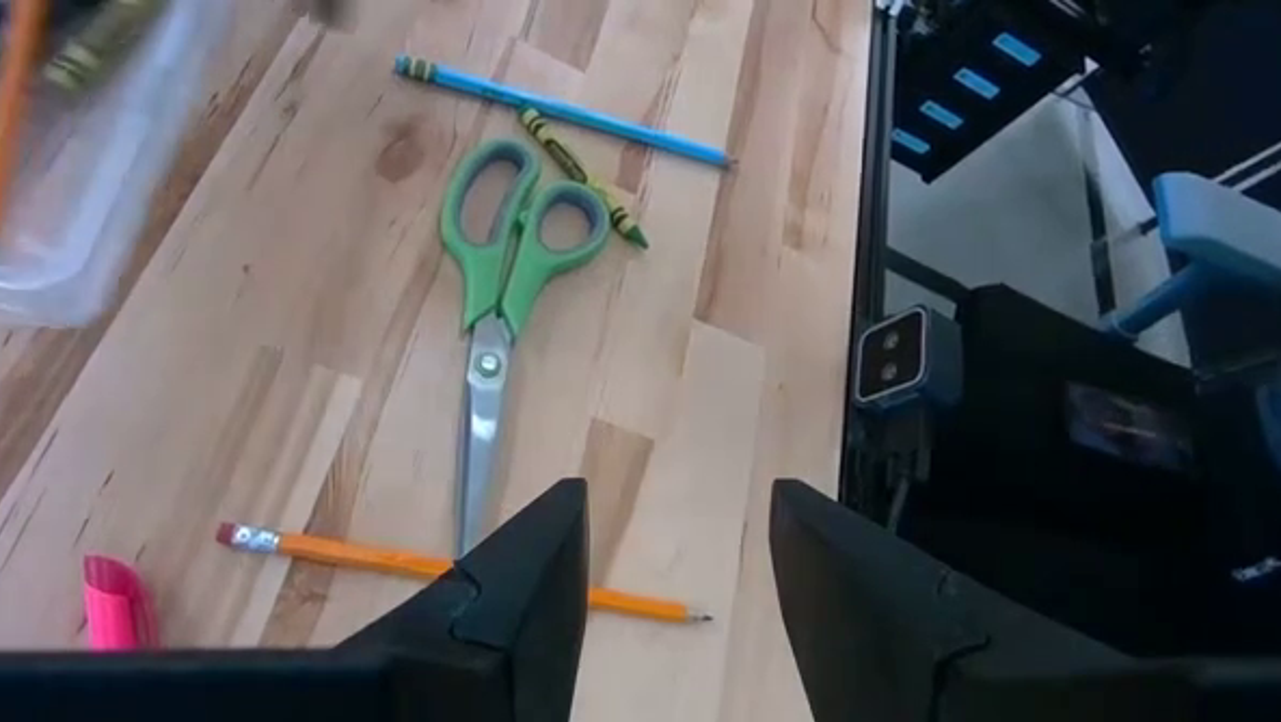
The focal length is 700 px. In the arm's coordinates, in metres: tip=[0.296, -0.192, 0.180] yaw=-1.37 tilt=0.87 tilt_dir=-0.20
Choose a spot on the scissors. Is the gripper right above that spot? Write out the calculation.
Scissors: pixel (513, 262)
Spot straight below the gripper: (449, 630)
Gap right in the picture: about 0.008 m
Gap up in the picture: about 0.156 m
Picture right, in the arm's axes = (cos(yaw), sin(yaw)) = (cos(-1.37), sin(-1.37)) = (0.199, -0.980)
Picture up, in the arm's axes = (-sin(yaw), cos(yaw)) = (0.980, 0.199)
Move = gap right * picture right + gap up * picture up = 0.008 * (0.199, -0.980) + 0.156 * (0.980, 0.199) = (0.154, 0.023) m
New position = tip + move = (0.296, -0.192) + (0.154, 0.023) = (0.450, -0.169) m
Length of the move = sqrt(0.154^2 + 0.023^2) = 0.156 m
Lined up (within 0.02 m)? 0.156 >= 0.02, so no
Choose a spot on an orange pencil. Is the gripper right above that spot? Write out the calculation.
Orange pencil: pixel (247, 539)
Spot straight below the gripper: (449, 630)
Gap right in the picture: about -0.073 m
Gap up in the picture: about 0.026 m
Picture right, in the arm's axes = (cos(yaw), sin(yaw)) = (cos(-1.37), sin(-1.37)) = (0.199, -0.980)
Picture up, in the arm's axes = (-sin(yaw), cos(yaw)) = (0.980, 0.199)
Move = gap right * picture right + gap up * picture up = -0.073 * (0.199, -0.980) + 0.026 * (0.980, 0.199) = (0.011, 0.077) m
New position = tip + move = (0.296, -0.192) + (0.011, 0.077) = (0.307, -0.115) m
Length of the move = sqrt(0.011^2 + 0.077^2) = 0.078 m
Lined up (within 0.02 m)? 0.078 >= 0.02, so no
